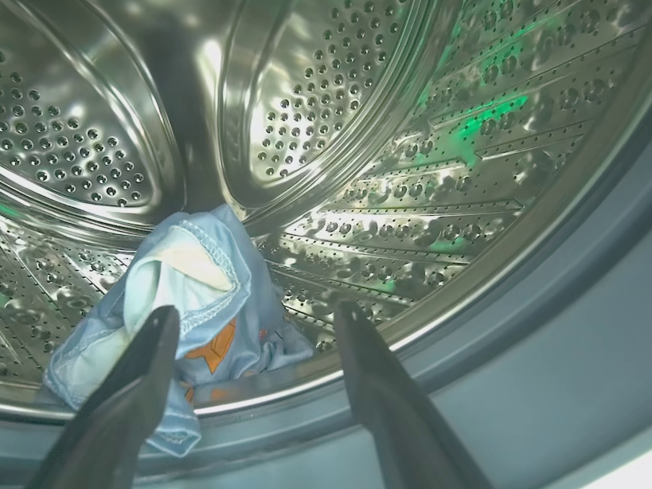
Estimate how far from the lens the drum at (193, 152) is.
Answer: 36.0 cm.
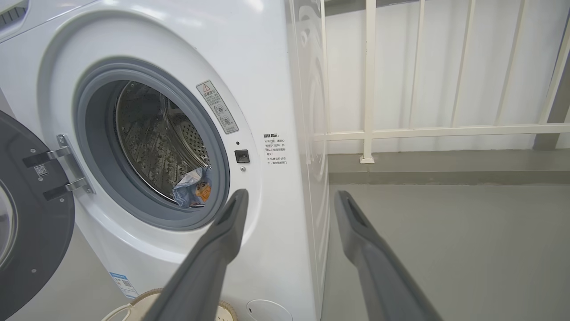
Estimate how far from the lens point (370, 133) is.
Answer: 104.9 cm.
